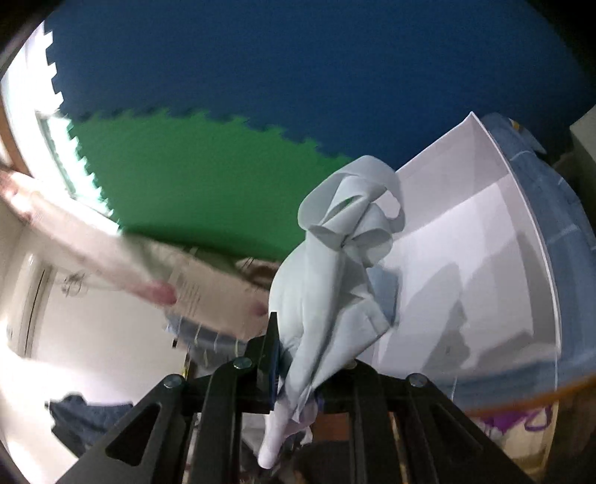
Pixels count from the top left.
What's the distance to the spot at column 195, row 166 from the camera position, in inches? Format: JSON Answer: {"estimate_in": 18.4}
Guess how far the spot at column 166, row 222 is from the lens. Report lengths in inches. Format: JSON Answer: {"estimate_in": 27.8}
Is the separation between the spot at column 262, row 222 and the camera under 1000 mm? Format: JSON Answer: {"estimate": true}
